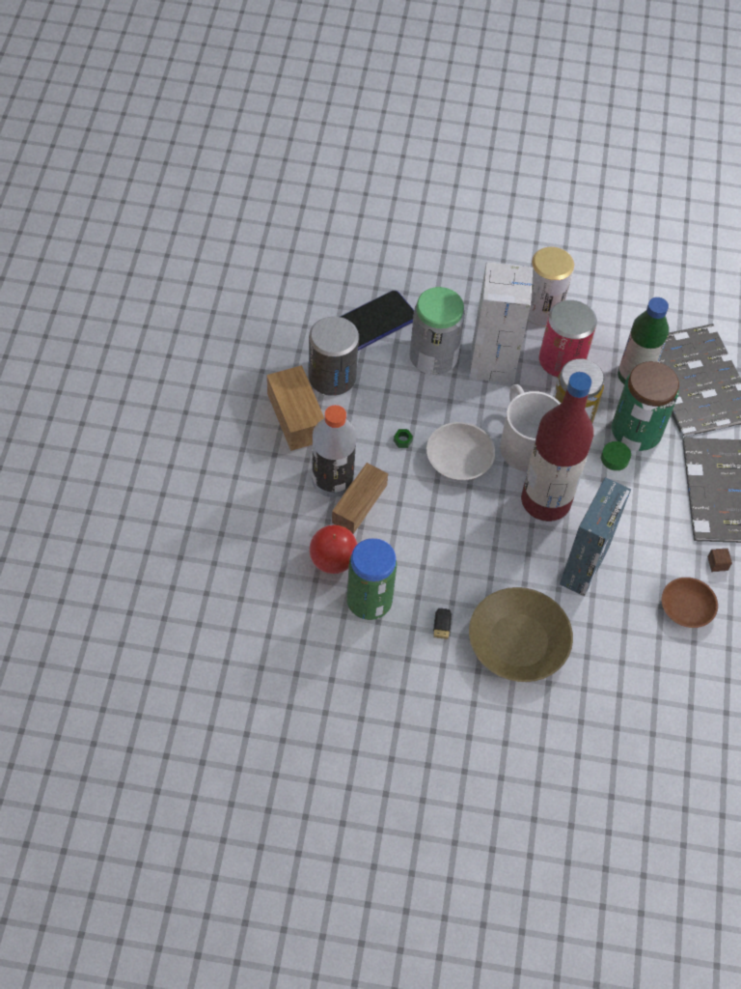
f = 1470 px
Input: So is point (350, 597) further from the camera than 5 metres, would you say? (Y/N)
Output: N.
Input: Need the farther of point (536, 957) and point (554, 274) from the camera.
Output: Point (554, 274).
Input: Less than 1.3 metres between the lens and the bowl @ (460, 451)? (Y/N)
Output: N.
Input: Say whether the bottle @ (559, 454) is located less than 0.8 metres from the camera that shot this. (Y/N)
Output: N.
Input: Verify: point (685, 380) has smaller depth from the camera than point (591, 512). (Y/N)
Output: N.
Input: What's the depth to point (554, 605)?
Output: 2.06 metres.
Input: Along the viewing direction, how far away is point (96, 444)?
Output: 2.19 metres.
